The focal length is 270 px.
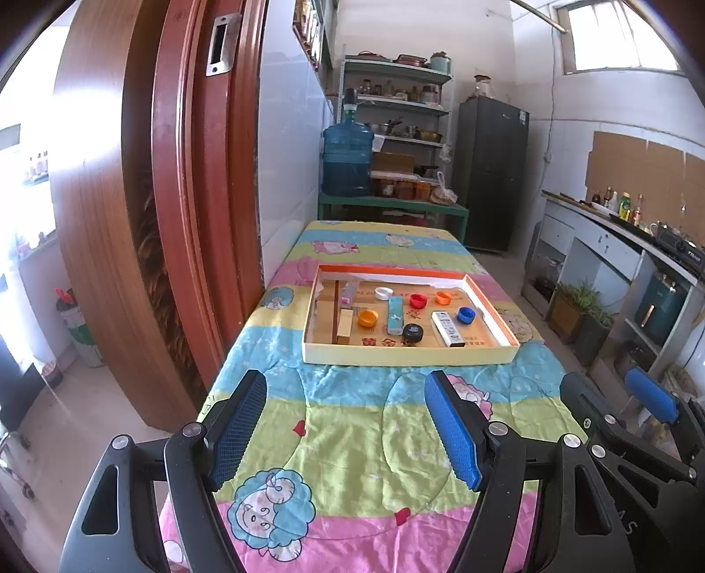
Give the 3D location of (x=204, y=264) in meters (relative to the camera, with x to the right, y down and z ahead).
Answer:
(-0.218, -0.058, 0.372)

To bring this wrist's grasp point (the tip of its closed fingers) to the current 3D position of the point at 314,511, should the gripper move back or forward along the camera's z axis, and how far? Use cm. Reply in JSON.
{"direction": "forward", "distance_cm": 4.7}

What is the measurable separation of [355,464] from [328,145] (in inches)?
54.52

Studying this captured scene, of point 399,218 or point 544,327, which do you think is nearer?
point 544,327

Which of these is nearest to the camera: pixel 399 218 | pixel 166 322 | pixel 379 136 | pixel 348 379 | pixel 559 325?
pixel 348 379

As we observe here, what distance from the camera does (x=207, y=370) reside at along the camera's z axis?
499 mm

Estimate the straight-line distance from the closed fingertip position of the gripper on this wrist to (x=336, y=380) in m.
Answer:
0.19

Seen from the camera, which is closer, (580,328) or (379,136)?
(580,328)

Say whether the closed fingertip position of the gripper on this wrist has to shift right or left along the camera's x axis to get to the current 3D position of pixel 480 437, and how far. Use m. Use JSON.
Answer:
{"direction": "right", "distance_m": 0.042}

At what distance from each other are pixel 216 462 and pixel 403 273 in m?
0.49

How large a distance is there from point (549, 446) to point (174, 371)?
0.66m

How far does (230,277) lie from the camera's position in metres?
0.39

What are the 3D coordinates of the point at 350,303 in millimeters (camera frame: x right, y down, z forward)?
(6, 2, 429)

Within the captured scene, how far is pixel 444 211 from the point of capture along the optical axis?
1337 mm

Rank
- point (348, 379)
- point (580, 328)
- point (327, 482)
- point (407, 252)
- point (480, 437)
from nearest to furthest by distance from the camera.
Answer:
point (480, 437) < point (327, 482) < point (348, 379) < point (407, 252) < point (580, 328)

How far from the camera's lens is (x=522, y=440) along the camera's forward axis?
2.52 inches

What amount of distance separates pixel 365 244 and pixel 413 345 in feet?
1.37

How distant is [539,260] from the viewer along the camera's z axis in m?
1.51

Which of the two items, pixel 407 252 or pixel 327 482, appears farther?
pixel 407 252

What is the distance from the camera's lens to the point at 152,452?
6.2 centimetres

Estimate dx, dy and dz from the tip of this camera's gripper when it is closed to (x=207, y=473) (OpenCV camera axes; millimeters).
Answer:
(-39, 13, -73)

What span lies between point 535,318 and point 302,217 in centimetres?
150.4

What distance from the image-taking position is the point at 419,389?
1.003 ft

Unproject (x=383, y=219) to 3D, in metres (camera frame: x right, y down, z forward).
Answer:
(0.284, -0.655, 2.089)

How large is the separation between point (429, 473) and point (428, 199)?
1.45 metres

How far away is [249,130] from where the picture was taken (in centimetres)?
32.6

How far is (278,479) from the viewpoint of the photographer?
0.660ft
